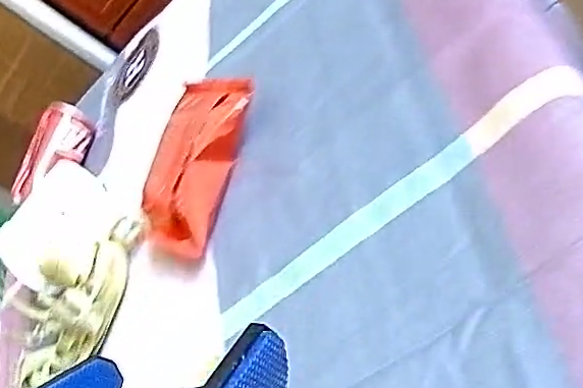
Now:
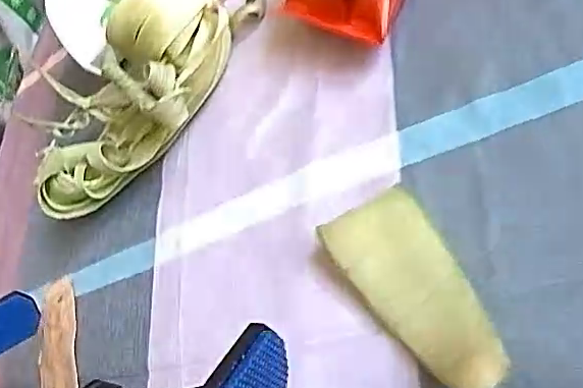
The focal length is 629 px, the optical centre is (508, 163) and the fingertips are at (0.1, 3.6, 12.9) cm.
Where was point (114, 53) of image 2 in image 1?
[46, 284]
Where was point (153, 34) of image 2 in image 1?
[66, 269]
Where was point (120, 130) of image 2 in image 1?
[67, 337]
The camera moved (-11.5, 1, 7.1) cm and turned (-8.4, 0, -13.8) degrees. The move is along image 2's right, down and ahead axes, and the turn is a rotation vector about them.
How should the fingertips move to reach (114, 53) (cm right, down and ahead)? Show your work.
Match in image 1: (46, 284)
Lens distortion: too large to triangulate
Depth ≈ 23.7 cm
Right of the camera ≈ -17.5 cm
Down from the camera ≈ -4.9 cm
Offset = (right, down, depth) − fingertips = (-17.5, -4.9, 23.7) − (0.1, 3.6, 12.9) = (-17.6, -8.5, 10.8) cm
Is that point where the fingertips would close? no
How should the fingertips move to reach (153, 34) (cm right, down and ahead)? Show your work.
Match in image 1: (66, 269)
Lens distortion: too large to triangulate
Depth ≈ 23.2 cm
Right of the camera ≈ -15.1 cm
Down from the camera ≈ -5.5 cm
Offset = (right, down, depth) − fingertips = (-15.1, -5.5, 23.2) − (0.1, 3.6, 12.9) = (-15.2, -9.1, 10.3) cm
Is that point where the fingertips would close? no
